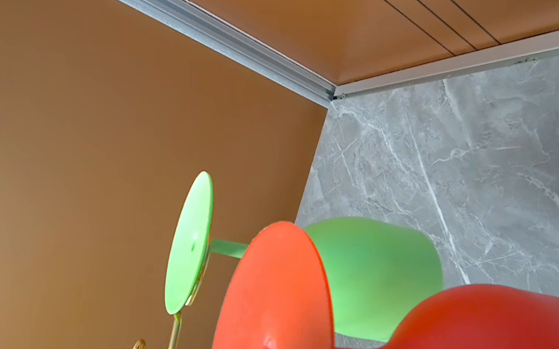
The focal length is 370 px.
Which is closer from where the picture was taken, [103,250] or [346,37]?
[346,37]

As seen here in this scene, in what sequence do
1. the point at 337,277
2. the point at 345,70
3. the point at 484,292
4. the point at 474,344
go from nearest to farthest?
the point at 474,344, the point at 484,292, the point at 337,277, the point at 345,70

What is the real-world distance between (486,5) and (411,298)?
1.133 ft

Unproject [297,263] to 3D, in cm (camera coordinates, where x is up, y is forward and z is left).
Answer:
(-2.4, 10.6, -0.6)

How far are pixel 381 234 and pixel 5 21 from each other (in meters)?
0.658

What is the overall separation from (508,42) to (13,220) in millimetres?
769

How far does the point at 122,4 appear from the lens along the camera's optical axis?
0.679 m

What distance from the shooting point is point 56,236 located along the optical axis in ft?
2.175

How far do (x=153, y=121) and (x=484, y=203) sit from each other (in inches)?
22.31

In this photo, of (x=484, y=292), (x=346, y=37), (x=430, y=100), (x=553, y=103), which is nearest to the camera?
(x=484, y=292)

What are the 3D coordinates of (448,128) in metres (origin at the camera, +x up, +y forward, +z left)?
(0.057, 0.469, -0.223)

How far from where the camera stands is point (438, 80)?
510 millimetres

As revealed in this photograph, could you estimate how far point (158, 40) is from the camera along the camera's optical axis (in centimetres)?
70.6

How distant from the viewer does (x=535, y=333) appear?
0.442ft

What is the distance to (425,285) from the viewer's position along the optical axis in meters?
0.244

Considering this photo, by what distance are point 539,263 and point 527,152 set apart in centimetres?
10.9

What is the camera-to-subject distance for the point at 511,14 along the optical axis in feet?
1.332

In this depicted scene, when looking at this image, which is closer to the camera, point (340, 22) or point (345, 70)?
point (340, 22)

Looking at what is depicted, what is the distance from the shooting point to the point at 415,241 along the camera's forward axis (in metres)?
0.268

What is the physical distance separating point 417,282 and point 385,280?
0.028 meters

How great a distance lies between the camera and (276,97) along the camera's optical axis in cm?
80.2

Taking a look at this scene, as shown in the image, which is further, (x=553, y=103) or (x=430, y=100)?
(x=430, y=100)

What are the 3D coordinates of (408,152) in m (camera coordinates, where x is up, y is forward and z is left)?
(0.030, 0.522, -0.188)
